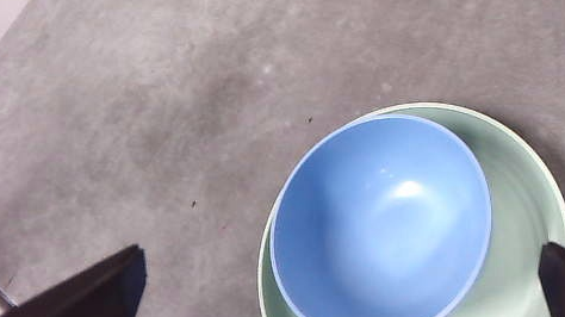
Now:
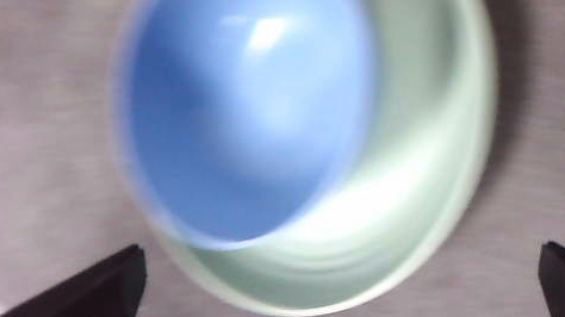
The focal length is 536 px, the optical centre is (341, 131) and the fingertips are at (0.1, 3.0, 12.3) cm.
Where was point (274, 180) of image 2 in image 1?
[377, 308]
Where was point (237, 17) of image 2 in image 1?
[376, 175]
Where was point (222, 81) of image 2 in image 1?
[348, 220]
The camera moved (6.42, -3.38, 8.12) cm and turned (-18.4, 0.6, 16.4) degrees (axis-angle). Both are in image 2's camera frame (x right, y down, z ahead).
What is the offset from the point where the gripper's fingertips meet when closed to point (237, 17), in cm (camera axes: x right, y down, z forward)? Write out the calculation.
In image 1: (376, 175)
Lens distortion: small
Without the rotation = (376, 175) rotated by (18.4, -0.6, -16.4) degrees = (357, -9)
Disparity in x = 357 - 237 = 120 px
Pixels from centre = 357 - 341 = 16 px
Depth = (focal length · move right - pixels from centre · move ahead) / disparity = (536 · 6.42 - 16 · 8.12) / 120 = (3441.12 - 129.92) / 120 = 3311.2 / 120 = 27.6 cm
Right of the camera = (x - centre x) · depth / focal length = (237 - 341) · 27.6 / 536 = -5.4 cm
Down from the camera = (y - centre y) · depth / focal length = (17 - 131) · 27.6 / 536 = -5.9 cm
Offset = (right, down, depth) - fingertips = (-5.4, -5.9, 27.6) - (0.1, 3.0, 12.3) = (-5.5, -8.9, 15.3) cm
Between the fingers? no
